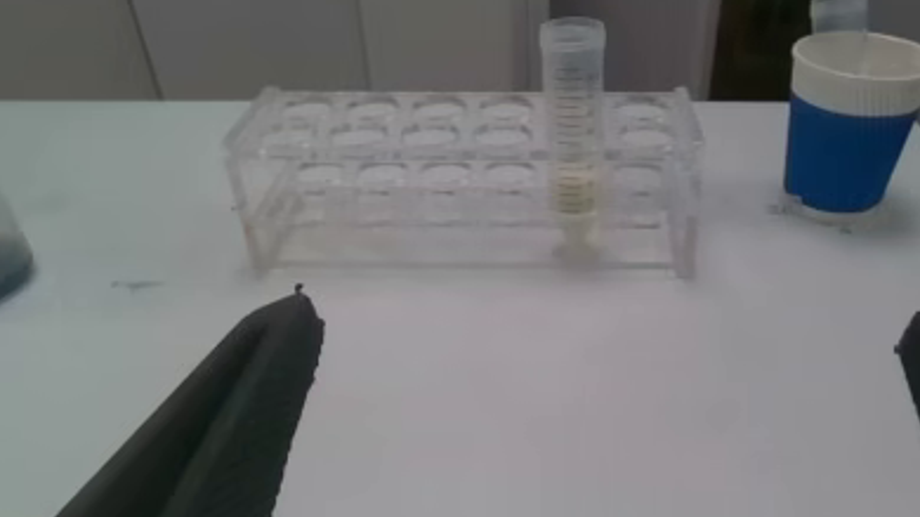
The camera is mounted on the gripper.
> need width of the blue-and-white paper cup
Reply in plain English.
About 6.4 cm across.
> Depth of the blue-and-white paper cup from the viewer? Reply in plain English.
Roughly 41.6 cm from the viewpoint.
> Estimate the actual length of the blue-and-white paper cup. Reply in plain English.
10.1 cm, roughly.
